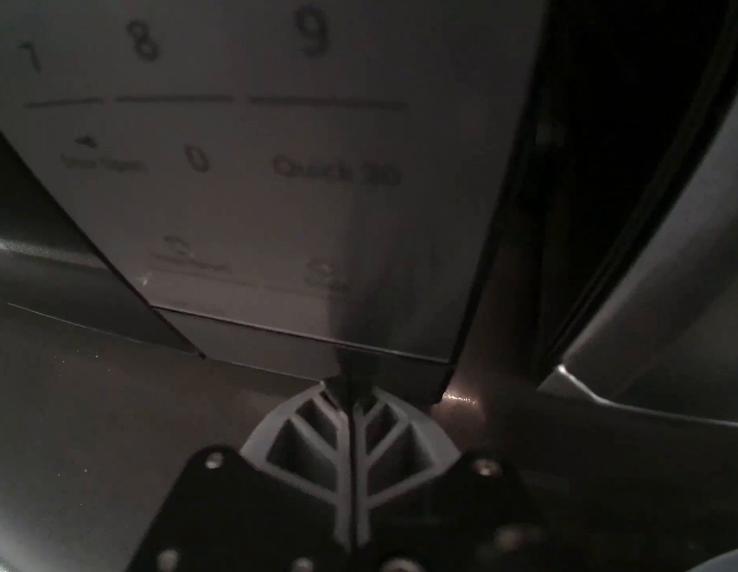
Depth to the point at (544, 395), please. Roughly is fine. 14 centimeters
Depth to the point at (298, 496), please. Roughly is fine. 7 centimeters
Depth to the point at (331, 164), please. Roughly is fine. 5 centimeters
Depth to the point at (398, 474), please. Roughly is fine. 9 centimeters
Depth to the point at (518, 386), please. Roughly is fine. 14 centimeters
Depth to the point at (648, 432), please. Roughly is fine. 13 centimeters
